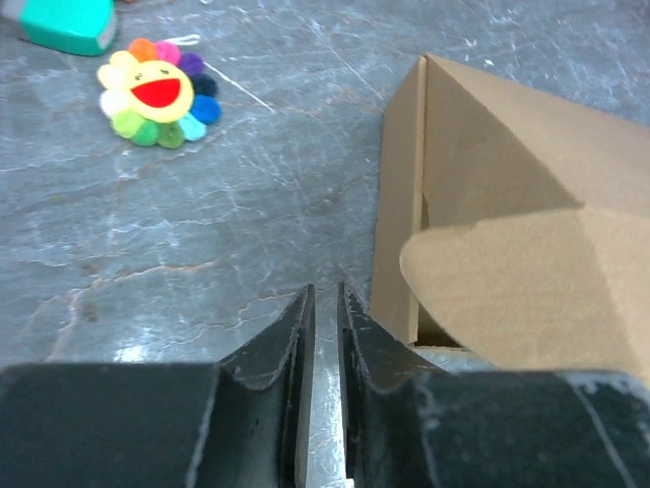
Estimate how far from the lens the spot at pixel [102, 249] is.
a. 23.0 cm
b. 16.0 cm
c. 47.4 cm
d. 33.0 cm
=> a.
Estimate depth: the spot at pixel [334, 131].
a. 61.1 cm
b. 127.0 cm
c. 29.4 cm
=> c.
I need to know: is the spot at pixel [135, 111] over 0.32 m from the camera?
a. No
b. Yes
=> a.
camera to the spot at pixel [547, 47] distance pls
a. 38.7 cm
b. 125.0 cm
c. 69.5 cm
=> a.
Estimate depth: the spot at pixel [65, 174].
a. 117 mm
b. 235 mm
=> b.
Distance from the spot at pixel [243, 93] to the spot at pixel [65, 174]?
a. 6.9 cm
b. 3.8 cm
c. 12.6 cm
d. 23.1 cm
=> c.
